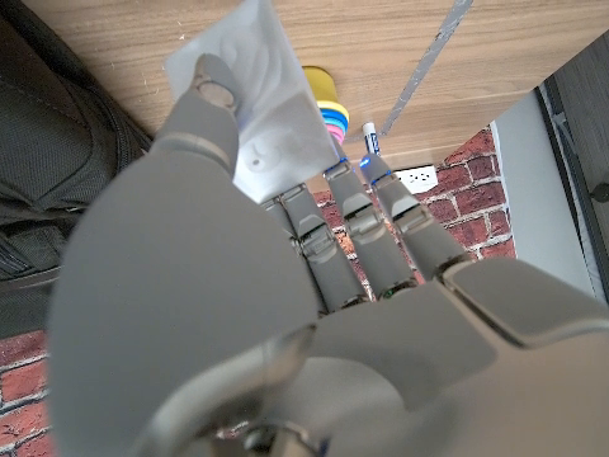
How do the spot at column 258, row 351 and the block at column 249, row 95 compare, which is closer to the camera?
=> The spot at column 258, row 351 sits closer.
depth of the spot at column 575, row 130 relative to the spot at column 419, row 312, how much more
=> 51.5 inches more distance.
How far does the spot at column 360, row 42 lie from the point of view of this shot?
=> 10.8 inches, roughly.
